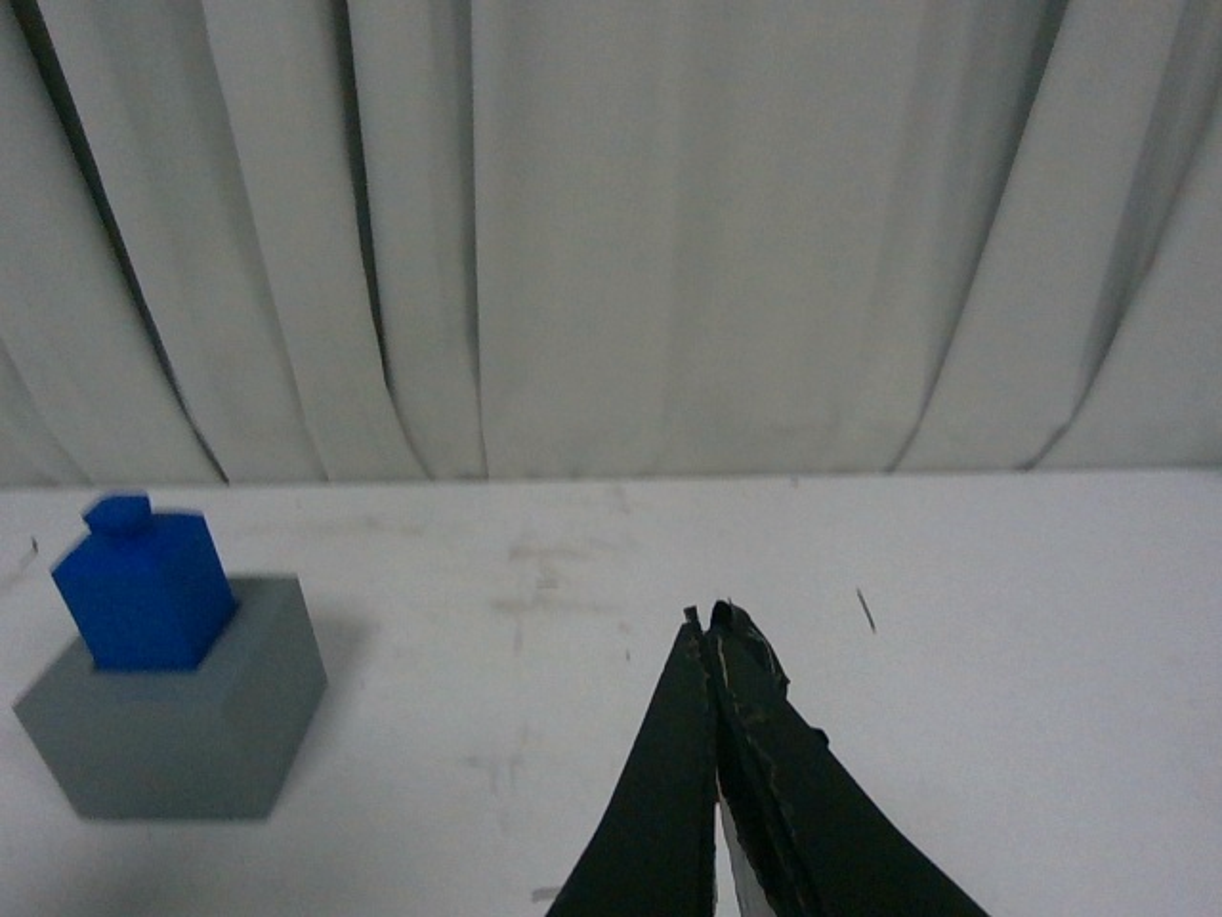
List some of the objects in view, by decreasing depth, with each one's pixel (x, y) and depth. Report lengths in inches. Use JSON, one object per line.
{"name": "white curtain", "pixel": [241, 239], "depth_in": 19.4}
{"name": "gray box", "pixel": [218, 740], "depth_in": 12.9}
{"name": "blue cube", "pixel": [144, 589], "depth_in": 12.4}

